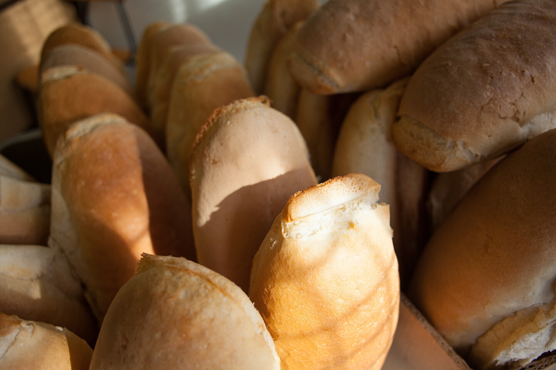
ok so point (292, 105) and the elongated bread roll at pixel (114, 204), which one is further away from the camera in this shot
point (292, 105)
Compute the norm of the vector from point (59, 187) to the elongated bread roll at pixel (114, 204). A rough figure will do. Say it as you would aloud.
forty-six millimetres
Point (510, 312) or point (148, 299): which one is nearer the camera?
point (148, 299)
